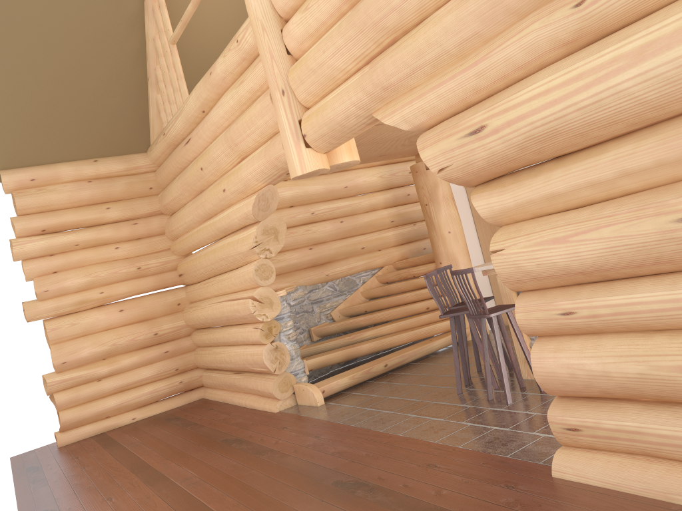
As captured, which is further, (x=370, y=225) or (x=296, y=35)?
(x=370, y=225)

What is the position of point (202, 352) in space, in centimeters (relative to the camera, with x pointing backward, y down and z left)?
(-992, 164, 232)

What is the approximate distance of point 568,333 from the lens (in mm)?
3640

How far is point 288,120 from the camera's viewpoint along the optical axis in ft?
18.9

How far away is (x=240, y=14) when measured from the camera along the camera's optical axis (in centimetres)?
999

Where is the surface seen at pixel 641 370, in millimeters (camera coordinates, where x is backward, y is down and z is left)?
(-3155, 617, -1606)

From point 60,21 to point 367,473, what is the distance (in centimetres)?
774

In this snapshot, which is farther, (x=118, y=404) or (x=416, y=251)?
(x=416, y=251)

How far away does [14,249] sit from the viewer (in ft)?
29.6

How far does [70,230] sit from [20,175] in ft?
3.63

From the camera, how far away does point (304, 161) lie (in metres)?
5.73

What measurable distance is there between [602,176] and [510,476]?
2052 mm

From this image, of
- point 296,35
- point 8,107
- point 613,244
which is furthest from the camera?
point 8,107

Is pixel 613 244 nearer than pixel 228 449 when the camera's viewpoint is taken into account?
Yes

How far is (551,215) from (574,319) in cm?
65

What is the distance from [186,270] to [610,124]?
7902 mm

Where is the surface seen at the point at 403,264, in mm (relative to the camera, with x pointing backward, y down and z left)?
(-10238, 156, -1091)

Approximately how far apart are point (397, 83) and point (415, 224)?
643 centimetres

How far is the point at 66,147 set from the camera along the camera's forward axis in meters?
9.55

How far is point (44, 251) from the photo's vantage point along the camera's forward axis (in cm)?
926

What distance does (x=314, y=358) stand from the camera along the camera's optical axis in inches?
323

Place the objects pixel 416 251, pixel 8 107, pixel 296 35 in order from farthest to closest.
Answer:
pixel 416 251
pixel 8 107
pixel 296 35

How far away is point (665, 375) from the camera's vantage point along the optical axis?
9.98 feet
